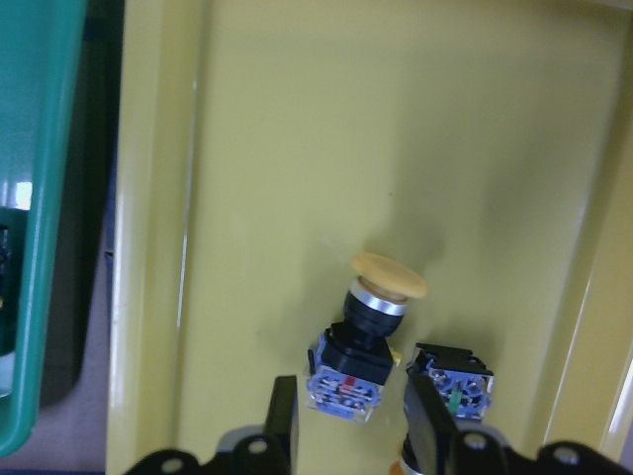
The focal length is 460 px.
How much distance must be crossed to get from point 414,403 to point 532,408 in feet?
0.530

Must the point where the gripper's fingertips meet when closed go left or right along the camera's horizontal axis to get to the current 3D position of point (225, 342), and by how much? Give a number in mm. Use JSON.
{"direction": "left", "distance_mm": 62}

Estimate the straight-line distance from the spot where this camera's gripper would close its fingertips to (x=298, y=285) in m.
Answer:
0.091

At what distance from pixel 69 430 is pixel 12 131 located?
0.161 meters

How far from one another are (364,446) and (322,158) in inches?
6.57

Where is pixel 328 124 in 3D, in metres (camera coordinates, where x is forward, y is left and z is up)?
(0.226, -0.005, 0.056)

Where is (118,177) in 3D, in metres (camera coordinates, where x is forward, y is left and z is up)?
(0.189, 0.082, 0.025)

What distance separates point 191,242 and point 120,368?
0.065 metres

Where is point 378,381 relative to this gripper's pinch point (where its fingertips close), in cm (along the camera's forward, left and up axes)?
(6.0, -1.7, -1.1)

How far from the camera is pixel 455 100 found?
22.8cm

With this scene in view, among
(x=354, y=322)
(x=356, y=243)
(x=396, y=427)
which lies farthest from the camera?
(x=396, y=427)

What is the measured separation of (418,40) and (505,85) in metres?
0.049

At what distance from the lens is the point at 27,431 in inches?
8.69

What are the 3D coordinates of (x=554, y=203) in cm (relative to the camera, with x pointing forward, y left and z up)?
(24.2, -12.4, 1.8)

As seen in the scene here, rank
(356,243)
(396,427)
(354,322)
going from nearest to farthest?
(354,322)
(356,243)
(396,427)

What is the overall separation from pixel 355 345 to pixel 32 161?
17.6cm

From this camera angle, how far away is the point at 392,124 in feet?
0.748

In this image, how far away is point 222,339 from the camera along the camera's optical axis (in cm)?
24.5

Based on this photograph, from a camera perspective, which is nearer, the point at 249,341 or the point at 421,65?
the point at 421,65

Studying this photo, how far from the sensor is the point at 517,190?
0.240 meters

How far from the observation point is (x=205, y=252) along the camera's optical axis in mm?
233

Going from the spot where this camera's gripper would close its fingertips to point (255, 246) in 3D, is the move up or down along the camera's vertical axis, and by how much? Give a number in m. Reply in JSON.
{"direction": "up", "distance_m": 0.053}

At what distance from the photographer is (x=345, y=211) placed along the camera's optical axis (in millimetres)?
236

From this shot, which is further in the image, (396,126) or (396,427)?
(396,427)

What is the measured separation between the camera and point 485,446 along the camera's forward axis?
0.109 metres

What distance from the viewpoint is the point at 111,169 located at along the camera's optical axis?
0.220 meters
